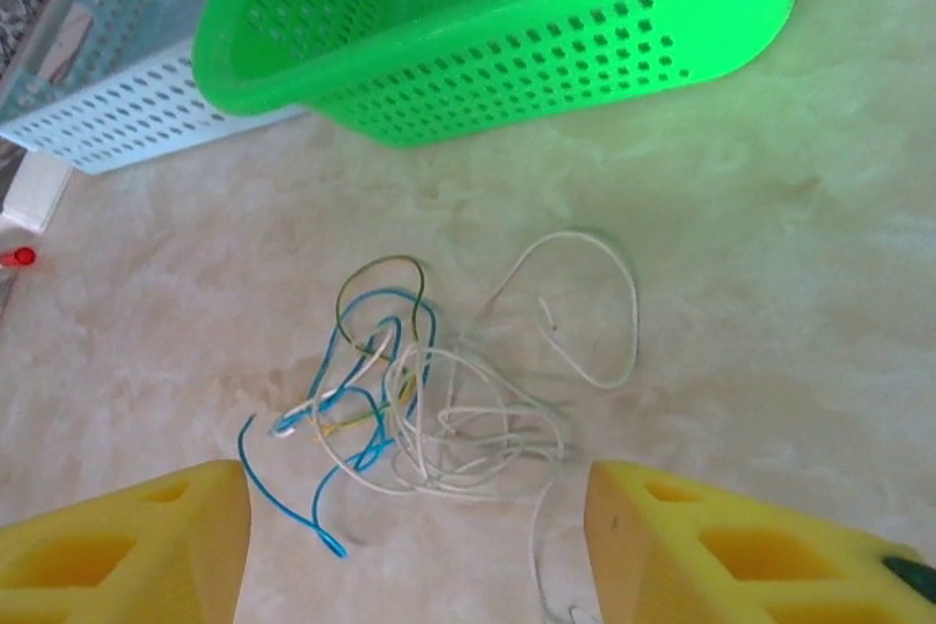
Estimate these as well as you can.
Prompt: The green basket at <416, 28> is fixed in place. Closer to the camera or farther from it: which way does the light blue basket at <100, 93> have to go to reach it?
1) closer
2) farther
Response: 1

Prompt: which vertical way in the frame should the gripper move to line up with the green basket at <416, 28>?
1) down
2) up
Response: 2

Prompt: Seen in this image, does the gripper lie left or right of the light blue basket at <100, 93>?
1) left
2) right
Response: 2

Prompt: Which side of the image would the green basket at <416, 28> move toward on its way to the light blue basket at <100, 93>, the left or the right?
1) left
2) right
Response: 1

